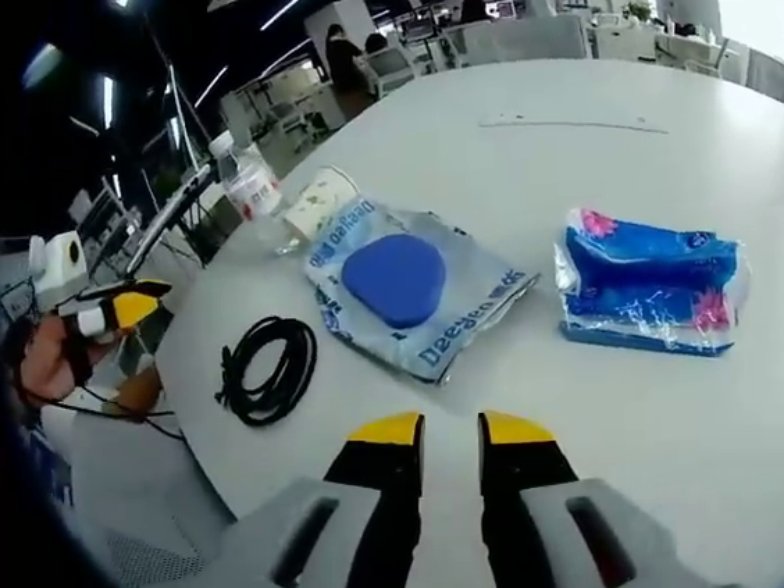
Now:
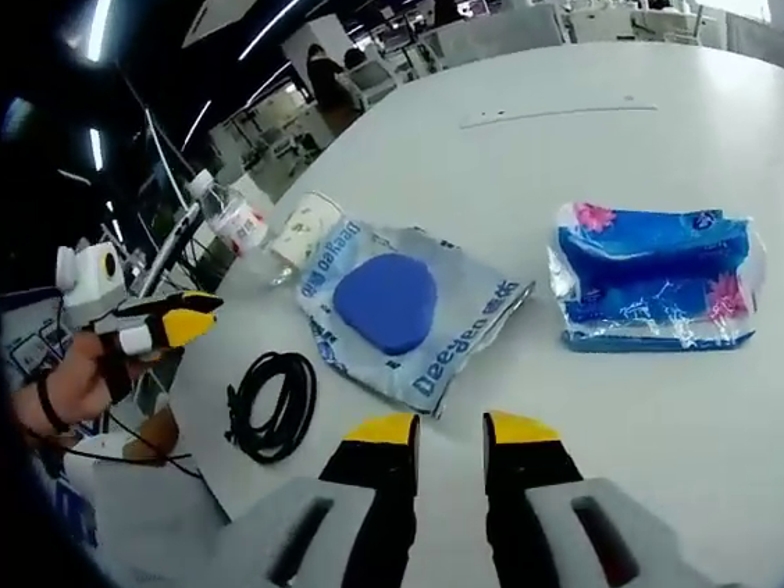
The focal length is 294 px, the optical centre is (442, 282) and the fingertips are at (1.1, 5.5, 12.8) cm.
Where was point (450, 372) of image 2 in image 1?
[457, 346]
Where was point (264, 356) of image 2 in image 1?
[265, 320]
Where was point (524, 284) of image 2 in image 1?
[530, 274]
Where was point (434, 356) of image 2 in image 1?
[441, 331]
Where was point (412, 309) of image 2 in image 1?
[420, 287]
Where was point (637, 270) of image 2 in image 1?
[633, 275]
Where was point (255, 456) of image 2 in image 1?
[245, 419]
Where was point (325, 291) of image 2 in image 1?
[334, 263]
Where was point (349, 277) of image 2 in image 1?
[359, 252]
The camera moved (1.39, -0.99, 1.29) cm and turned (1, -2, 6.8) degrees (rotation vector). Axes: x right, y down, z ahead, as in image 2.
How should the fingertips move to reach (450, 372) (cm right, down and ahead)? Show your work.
Match in image 1: (457, 346)
Lens distortion: small
With the camera's turn undone = (457, 346) rotated by (-1, 2, -6.8) degrees = (475, 349)
Disparity in x = 475 - 450 = 25 px
Pixels from centre = 475 - 442 = 33 px
Depth = (focal length * move right - pixels from centre * move ahead) / disparity = (294 * 1.39 - 33 * 1.29) / 25 = (408.66 - 42.57) / 25 = 366.09 / 25 = 14.6 cm
Right of the camera ~ 0.4 cm
Down from the camera ~ 4.7 cm
From the fingertips = (right, down, depth) - fingertips = (0.4, 4.7, 14.6) - (1.1, 5.5, 12.8) = (-0.7, -0.8, 1.8) cm
If I closed now, would that point be between the fingertips? no
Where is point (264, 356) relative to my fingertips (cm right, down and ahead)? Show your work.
Match in image 1: (265, 320)
Lens distortion: too large to triangulate
Depth ~ 24.0 cm
Right of the camera ~ -17.3 cm
Down from the camera ~ 7.2 cm
From the fingertips = (right, down, depth) - fingertips = (-17.3, 7.2, 24.0) - (1.1, 5.5, 12.8) = (-18.4, 1.7, 11.2) cm
If I closed now, would that point be between the fingertips? no
